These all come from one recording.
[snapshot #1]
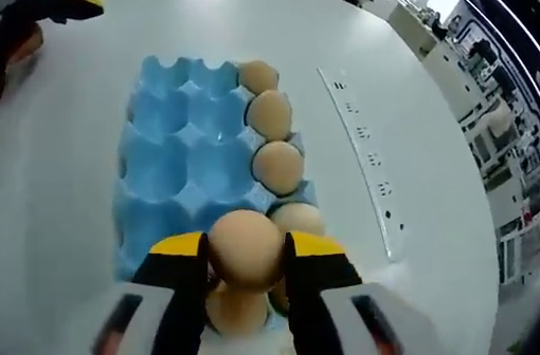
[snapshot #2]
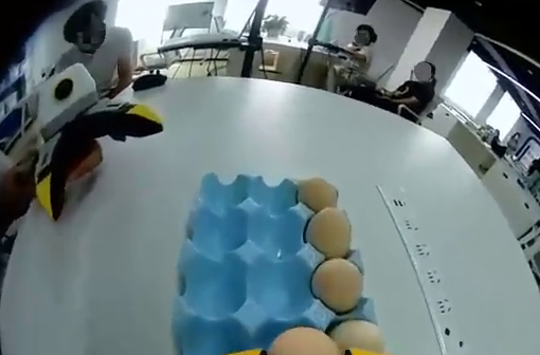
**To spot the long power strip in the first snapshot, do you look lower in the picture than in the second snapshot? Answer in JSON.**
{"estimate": "no"}

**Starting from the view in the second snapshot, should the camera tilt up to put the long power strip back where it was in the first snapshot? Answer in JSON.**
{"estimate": "no"}

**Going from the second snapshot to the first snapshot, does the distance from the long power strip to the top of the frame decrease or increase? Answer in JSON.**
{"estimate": "decrease"}

